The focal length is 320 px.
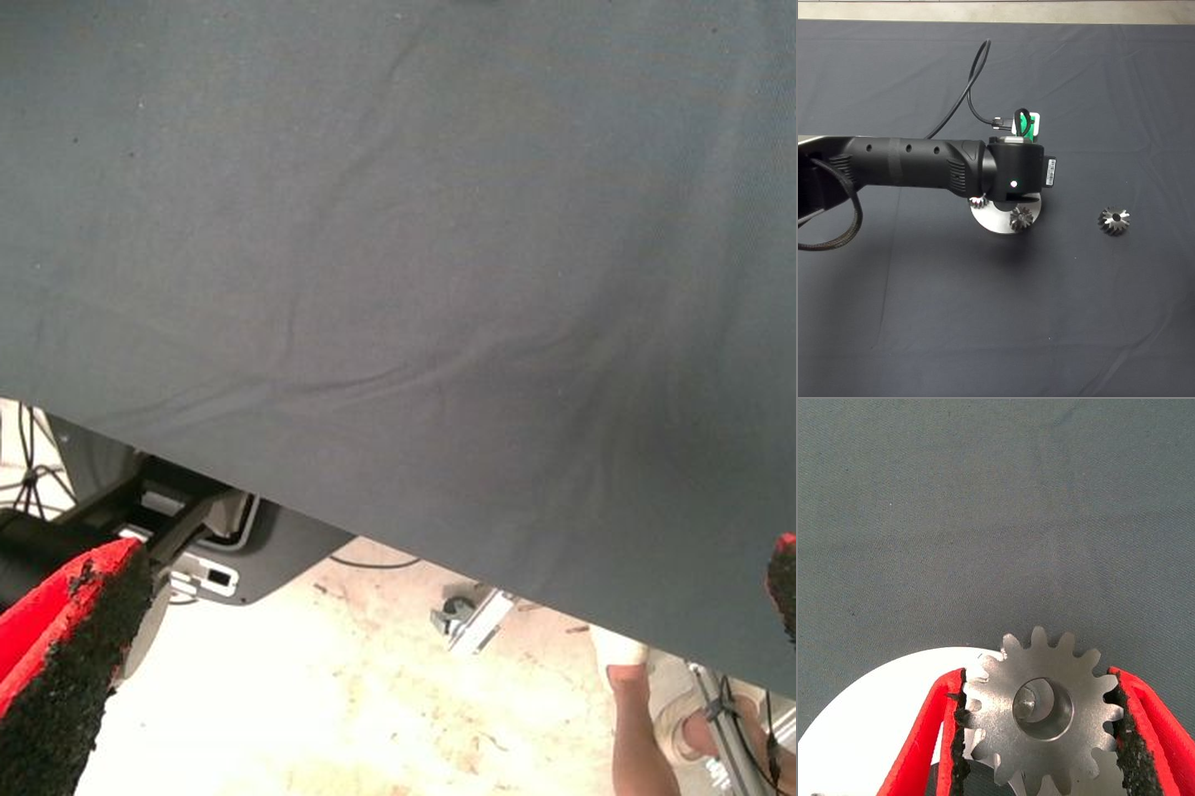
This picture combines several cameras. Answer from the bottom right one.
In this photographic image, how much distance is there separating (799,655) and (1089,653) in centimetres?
12.1

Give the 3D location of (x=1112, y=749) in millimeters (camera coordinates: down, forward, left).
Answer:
(37, 77, -28)

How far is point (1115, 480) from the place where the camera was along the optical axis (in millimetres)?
164

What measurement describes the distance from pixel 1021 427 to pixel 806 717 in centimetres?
16.8

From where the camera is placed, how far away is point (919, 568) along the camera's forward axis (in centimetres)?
14.8

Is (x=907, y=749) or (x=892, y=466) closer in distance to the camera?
(x=907, y=749)

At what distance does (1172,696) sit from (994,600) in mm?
94

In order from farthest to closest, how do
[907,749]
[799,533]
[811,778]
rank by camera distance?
[799,533] → [811,778] → [907,749]

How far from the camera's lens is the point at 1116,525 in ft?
0.521

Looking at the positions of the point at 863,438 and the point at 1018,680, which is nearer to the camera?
the point at 1018,680

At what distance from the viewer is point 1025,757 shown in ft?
0.247

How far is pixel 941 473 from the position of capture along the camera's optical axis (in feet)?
0.519

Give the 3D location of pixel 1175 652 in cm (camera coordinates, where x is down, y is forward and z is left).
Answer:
(2.6, 14.9, -8.5)

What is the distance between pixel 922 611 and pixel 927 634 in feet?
0.035

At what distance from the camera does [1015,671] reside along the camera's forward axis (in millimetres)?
82

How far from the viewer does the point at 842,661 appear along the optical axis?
0.139m

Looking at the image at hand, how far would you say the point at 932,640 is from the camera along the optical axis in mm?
143

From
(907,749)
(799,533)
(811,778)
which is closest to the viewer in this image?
(907,749)

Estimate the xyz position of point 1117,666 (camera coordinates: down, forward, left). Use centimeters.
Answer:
(3.2, 14.6, -5.6)

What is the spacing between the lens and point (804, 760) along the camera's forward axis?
0.403 feet

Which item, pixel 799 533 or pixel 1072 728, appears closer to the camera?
pixel 1072 728

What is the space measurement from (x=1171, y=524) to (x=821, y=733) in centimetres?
18.4

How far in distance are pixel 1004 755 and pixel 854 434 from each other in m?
0.161
